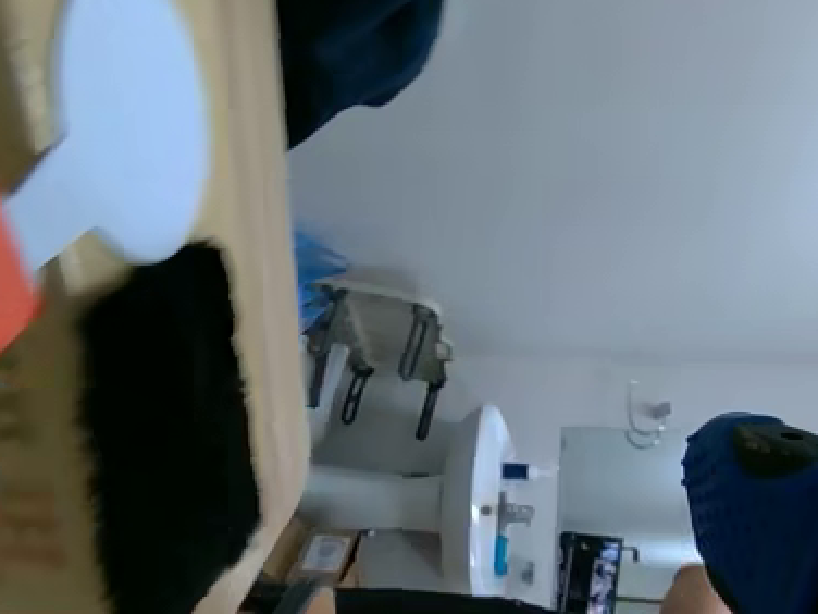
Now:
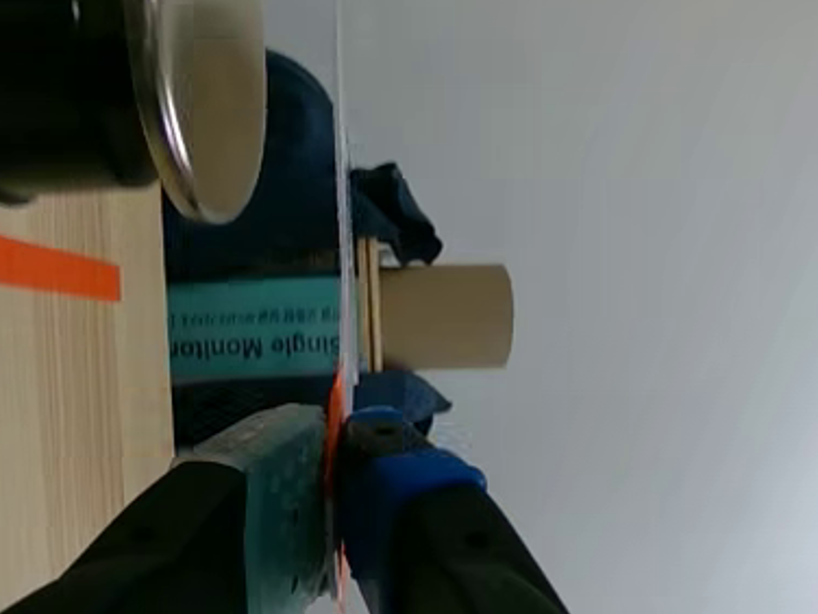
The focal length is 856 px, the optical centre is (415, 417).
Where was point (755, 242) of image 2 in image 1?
out of view
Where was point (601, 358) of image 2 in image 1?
out of view
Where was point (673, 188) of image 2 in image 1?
out of view
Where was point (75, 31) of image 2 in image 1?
out of view
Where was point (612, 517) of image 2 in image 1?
[689, 96]
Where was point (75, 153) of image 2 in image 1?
moved
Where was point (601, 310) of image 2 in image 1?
out of view
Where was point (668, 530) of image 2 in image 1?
[746, 112]
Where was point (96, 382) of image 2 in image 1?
out of view
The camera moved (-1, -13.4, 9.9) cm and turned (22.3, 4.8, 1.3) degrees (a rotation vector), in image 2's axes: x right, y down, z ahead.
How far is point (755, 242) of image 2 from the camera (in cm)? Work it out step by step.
Match in image 1: out of view, so can't triangulate
Depth ≈ 102.1 cm
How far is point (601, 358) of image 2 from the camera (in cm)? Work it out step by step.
Match in image 1: out of view, so can't triangulate
Depth ≈ 119.3 cm
